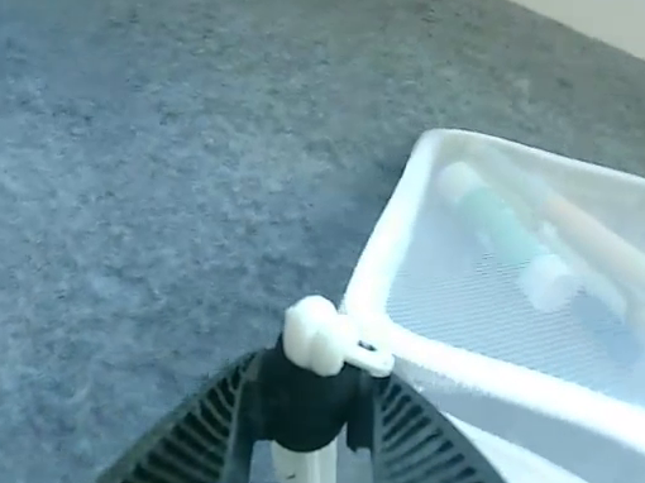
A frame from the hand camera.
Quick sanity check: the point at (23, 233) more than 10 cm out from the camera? yes
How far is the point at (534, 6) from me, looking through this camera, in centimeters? 43.4 cm from the camera.
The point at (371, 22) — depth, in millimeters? 401 mm from the camera.
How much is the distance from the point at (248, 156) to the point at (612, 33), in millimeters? 289 mm or so.
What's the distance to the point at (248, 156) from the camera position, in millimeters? I'd estimate 305 mm.
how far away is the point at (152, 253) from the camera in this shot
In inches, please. Roughly 10.2 in from the viewpoint.
